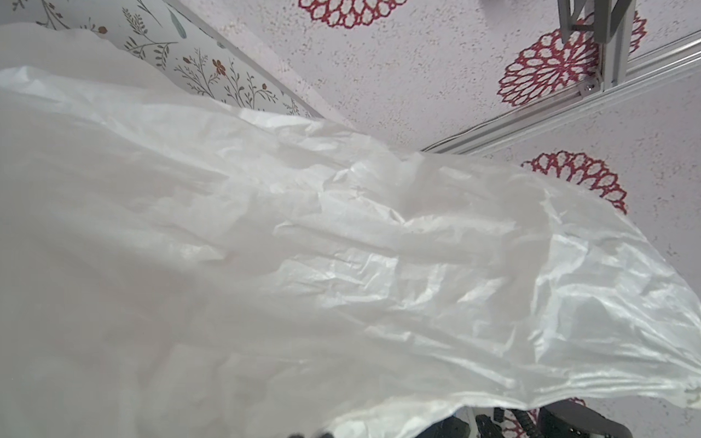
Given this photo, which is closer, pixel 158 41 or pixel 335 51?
pixel 158 41

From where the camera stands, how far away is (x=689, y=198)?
63.6cm

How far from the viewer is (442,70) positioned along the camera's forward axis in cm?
62.8

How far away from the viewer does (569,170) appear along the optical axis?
28.83 inches

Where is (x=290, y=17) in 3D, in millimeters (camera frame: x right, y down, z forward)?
(-80, -241, 484)

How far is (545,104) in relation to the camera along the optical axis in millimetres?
742

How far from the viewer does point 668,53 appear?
0.662 meters

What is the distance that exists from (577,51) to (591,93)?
0.099 metres

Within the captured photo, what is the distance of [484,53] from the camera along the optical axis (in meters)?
0.609

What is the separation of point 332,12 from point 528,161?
1.616 feet

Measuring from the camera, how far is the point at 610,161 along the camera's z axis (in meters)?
0.702

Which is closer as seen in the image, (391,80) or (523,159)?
(391,80)

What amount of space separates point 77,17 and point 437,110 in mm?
577

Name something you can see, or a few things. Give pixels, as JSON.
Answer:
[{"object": "thin white plastic bag", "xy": [216, 260]}]

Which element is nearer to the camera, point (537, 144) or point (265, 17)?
point (265, 17)

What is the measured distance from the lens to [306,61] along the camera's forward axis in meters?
0.552

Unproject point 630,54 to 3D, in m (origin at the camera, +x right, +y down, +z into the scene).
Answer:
(0.463, -0.254, 0.675)

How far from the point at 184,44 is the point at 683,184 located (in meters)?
0.764
